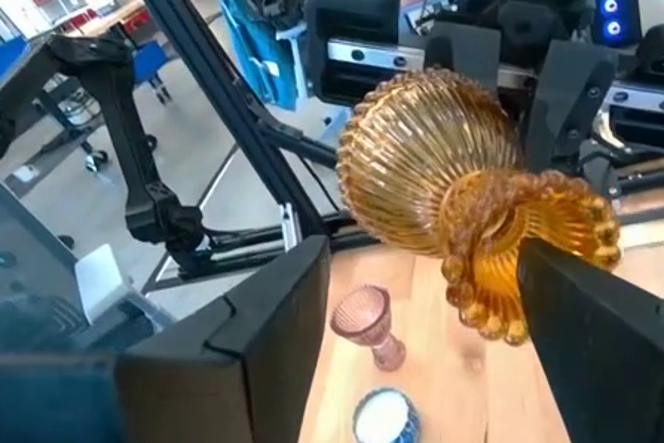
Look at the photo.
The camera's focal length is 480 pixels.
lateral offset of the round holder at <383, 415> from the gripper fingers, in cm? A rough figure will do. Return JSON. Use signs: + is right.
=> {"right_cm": -1}
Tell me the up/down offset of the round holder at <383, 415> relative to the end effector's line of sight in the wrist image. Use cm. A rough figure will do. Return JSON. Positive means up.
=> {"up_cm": -32}
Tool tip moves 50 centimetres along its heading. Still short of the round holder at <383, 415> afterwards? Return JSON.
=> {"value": false}
